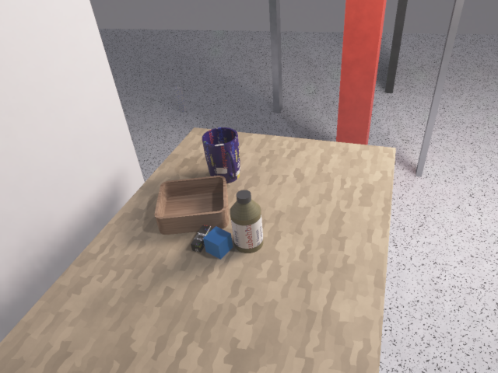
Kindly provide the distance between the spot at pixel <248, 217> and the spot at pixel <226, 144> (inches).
10.1 inches
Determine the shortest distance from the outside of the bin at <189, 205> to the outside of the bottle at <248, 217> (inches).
1.7 inches
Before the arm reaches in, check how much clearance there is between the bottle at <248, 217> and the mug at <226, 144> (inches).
6.2 inches
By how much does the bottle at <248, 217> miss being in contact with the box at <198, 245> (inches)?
2.4 inches
